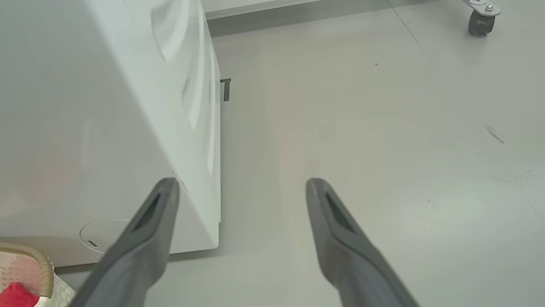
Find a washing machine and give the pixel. [85, 119]
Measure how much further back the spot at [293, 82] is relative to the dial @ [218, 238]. This photo doesn't show any dial.
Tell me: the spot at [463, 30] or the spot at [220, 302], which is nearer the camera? The spot at [220, 302] is the nearer one.
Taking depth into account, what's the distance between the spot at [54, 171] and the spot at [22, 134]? 4.8 cm
